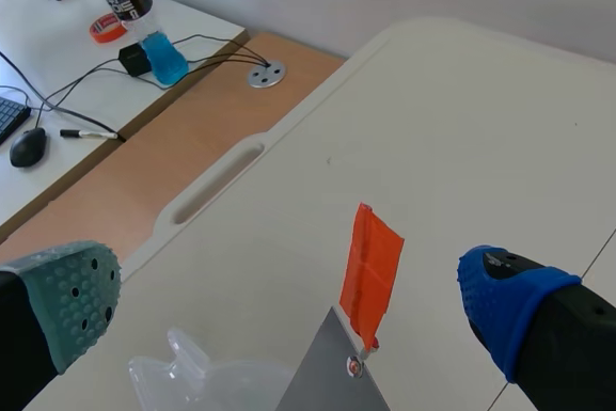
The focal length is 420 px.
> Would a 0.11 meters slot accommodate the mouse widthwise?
Yes.
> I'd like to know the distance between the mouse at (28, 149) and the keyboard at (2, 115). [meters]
0.178 meters.
